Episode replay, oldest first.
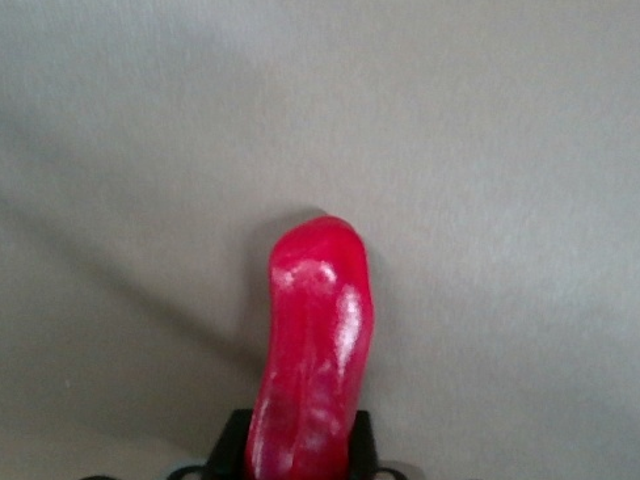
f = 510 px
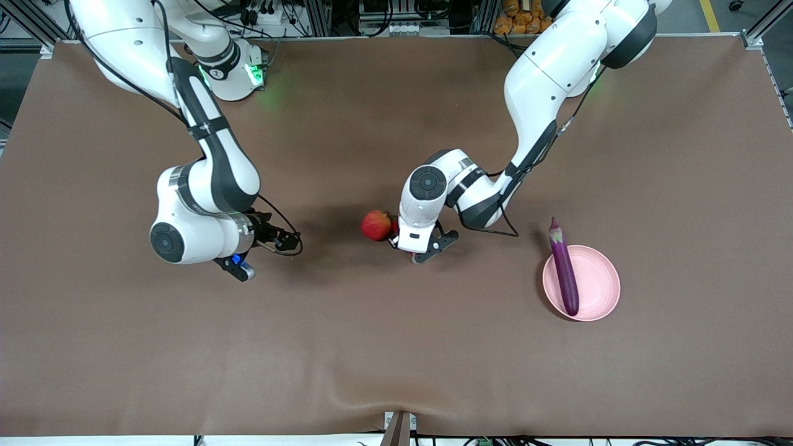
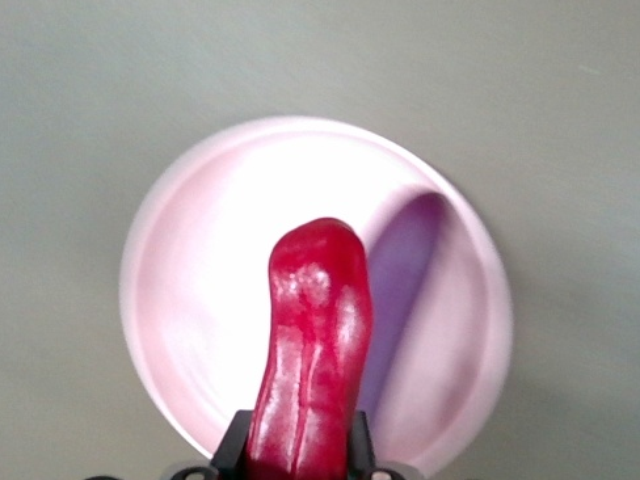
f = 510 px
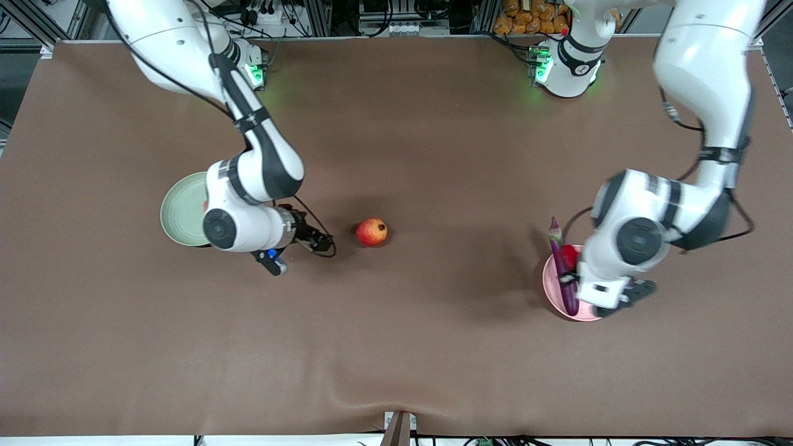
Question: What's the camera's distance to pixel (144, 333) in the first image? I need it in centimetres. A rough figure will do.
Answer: 15 centimeters

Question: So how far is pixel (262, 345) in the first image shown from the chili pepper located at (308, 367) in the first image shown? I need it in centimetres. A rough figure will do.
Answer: 3 centimeters

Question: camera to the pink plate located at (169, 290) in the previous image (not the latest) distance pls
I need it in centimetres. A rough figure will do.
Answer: 29 centimeters

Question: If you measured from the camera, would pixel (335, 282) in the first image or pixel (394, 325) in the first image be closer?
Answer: pixel (335, 282) in the first image

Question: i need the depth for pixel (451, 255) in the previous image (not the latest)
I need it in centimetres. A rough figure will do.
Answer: 25 centimeters

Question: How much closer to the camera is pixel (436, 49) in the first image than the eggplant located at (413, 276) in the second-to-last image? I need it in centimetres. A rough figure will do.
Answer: 10 centimeters

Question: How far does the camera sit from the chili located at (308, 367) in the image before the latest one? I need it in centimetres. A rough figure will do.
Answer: 12 centimeters

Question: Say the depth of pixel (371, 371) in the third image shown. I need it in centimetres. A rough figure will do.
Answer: 25 centimeters

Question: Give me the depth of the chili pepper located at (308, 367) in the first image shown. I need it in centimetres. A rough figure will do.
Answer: 12 centimeters

